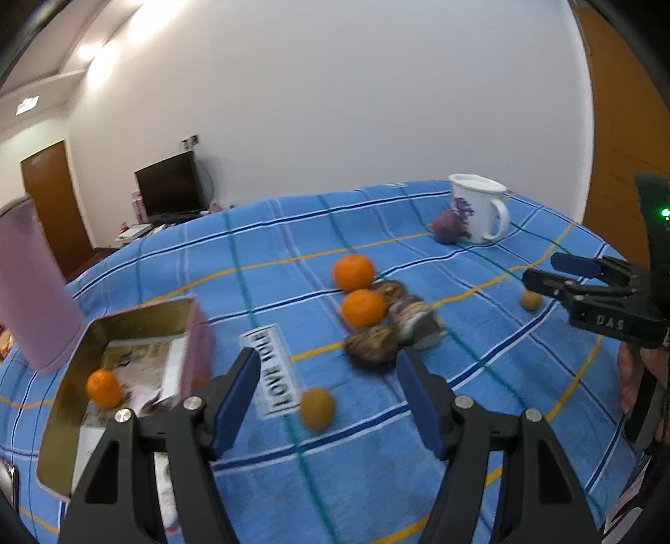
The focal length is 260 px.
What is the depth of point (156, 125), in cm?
138.2
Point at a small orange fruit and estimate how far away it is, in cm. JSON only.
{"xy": [364, 309], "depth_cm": 21.7}
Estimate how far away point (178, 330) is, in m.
0.23
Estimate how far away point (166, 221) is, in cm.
170.1
